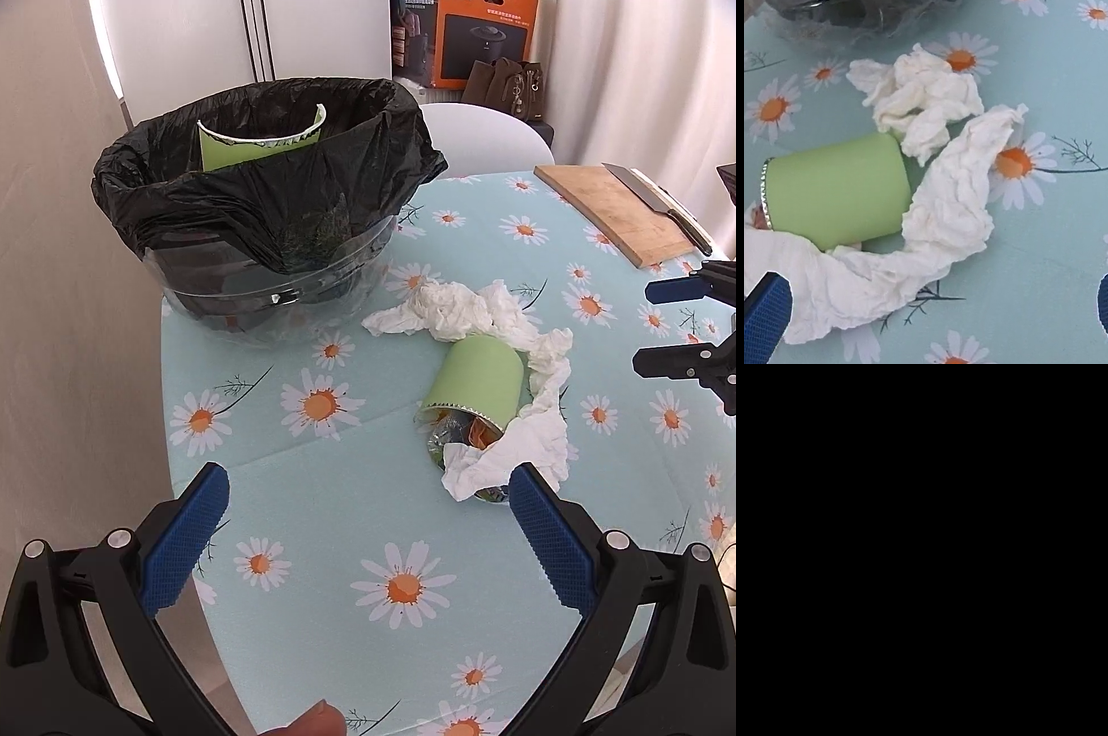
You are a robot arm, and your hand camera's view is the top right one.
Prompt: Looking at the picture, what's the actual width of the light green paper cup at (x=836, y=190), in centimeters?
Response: Roughly 5.6cm

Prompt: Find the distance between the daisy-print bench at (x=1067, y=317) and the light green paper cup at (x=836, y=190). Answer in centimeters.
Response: Roughly 14.4cm

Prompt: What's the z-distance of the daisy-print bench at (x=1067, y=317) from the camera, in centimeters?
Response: Roughly 19.4cm

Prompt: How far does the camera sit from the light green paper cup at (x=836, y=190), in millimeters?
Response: Roughly 204mm

